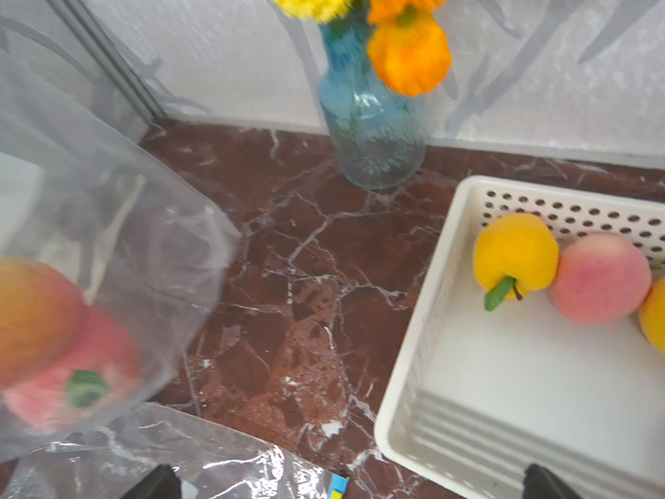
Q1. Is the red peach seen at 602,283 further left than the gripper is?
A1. no

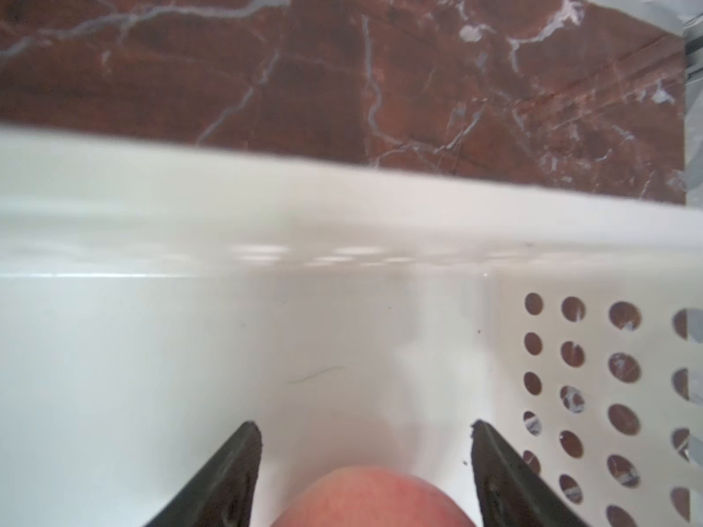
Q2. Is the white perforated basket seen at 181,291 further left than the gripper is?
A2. yes

